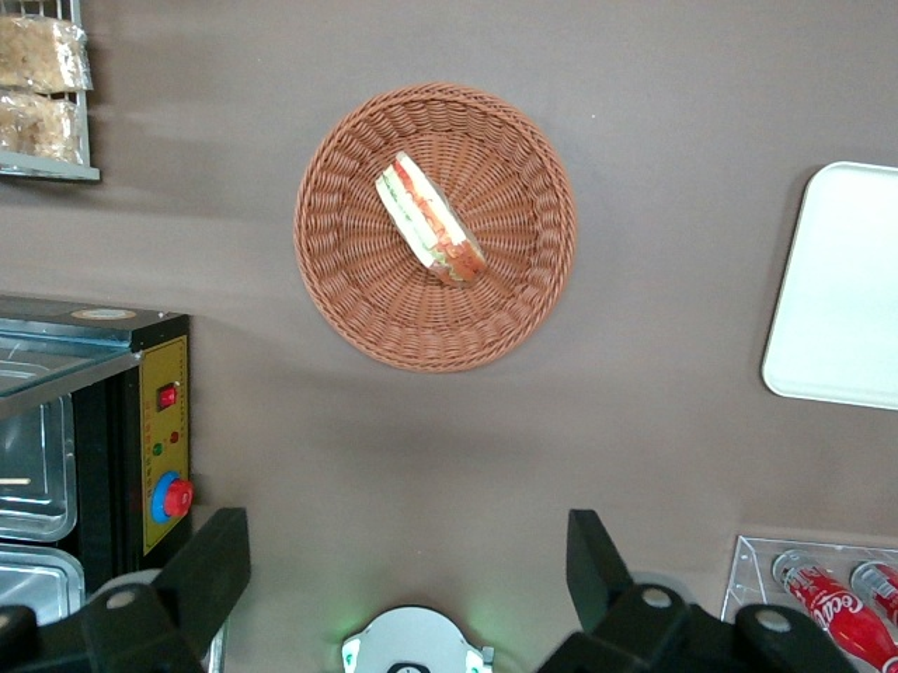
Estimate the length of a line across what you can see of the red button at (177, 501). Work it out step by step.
Physical span: about 4.1 cm
Edge pixels: (174, 517), (182, 480)
Apparent span = sqrt((182 - 174)^2 + (517 - 480)^2) = 38 px
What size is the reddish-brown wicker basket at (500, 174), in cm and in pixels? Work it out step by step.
Physical span: about 29.4 cm
Edge pixels: (434, 83), (434, 372)
Apparent span = 372 - 83 = 289 px
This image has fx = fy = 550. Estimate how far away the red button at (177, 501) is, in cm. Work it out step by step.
Depth = focal length * physical span / apparent span = 550 * 4.1 / 38 = 59.3 cm
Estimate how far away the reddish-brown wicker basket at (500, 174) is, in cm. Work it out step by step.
Depth = focal length * physical span / apparent span = 550 * 29.4 / 289 = 56.0 cm
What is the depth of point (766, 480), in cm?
66.4
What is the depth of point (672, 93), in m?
0.580
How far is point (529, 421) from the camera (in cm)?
65.9
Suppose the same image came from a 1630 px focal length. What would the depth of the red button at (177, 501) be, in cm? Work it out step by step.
Depth = focal length * physical span / apparent span = 1630 * 4.1 / 38 = 175.9 cm
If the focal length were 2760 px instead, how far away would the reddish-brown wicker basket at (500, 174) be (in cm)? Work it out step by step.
Depth = focal length * physical span / apparent span = 2760 * 29.4 / 289 = 280.8 cm
